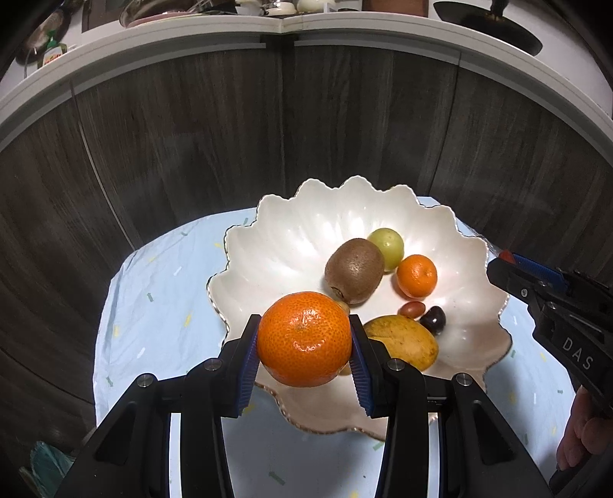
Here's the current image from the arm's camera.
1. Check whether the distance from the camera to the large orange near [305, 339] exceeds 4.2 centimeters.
yes
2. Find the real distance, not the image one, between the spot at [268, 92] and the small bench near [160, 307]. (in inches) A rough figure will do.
19 inches
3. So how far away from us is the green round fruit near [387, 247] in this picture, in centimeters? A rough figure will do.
24 centimeters
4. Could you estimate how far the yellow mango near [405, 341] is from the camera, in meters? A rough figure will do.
0.17 meters
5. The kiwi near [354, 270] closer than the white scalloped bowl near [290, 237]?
yes
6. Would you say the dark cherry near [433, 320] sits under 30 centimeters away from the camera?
yes
